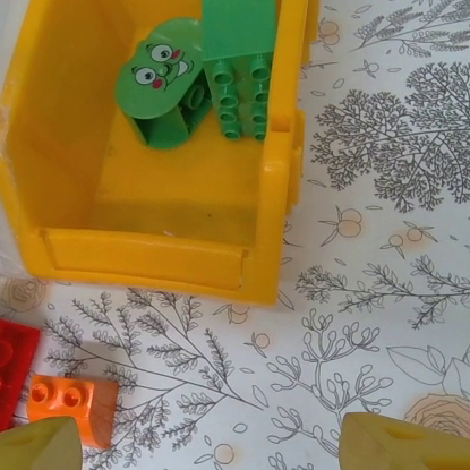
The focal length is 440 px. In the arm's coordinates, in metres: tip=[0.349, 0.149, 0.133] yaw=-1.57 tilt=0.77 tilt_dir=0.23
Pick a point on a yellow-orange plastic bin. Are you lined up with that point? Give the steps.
Yellow-orange plastic bin: pixel (146, 262)
Where the gripper would land if it went straight down: (263, 420)
Gap right in the image ≈ -0.043 m
Gap up in the image ≈ 0.066 m
Image right, in the arm's axes = (cos(yaw), sin(yaw)) = (cos(-1.57), sin(-1.57)) = (0.001, -1.000)
Image up, in the arm's axes = (-sin(yaw), cos(yaw)) = (1.000, 0.001)
Move = gap right × image right + gap up × image up = -0.043 × (0.001, -1.000) + 0.066 × (1.000, 0.001) = (0.066, 0.043) m
Target = tip + move = (0.349, 0.149) + (0.066, 0.043) = (0.415, 0.192) m
Distance to move = √(0.066² + 0.043²) = 0.079 m
Lined up (within 0.02 m)? 0.079 ≥ 0.02, so no
